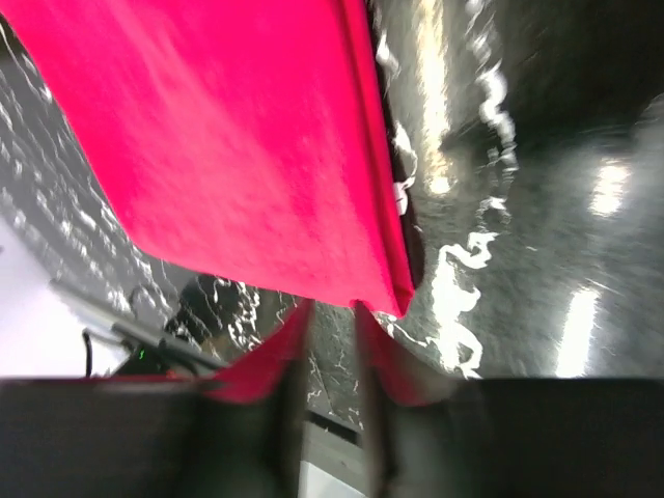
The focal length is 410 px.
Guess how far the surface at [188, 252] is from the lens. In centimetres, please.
Roughly 28.6 centimetres.

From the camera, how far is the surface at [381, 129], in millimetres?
Roughly 162 millimetres.

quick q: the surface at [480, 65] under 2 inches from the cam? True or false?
False.

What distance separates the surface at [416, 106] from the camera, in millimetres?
Roughly 152 millimetres.

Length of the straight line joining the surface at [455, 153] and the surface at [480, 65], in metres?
Roughly 0.033 metres.

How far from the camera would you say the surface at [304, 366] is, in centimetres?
Roughly 12.5 centimetres.

